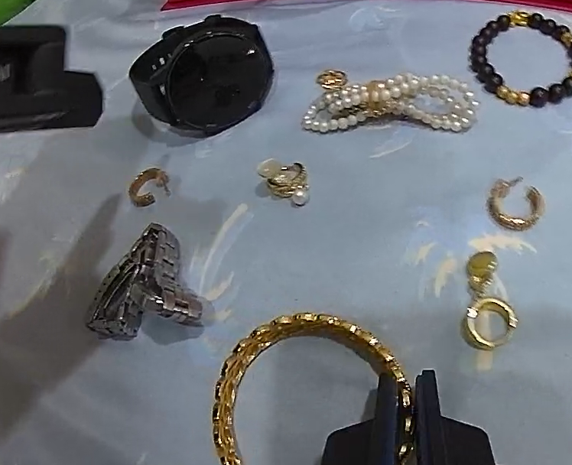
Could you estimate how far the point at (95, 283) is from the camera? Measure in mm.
182
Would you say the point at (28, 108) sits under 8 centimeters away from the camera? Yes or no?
no
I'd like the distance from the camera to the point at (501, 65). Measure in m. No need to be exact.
0.19
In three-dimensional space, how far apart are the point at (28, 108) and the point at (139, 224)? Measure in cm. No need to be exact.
8
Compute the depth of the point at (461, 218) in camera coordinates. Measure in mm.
147
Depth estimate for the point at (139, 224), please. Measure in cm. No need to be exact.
19
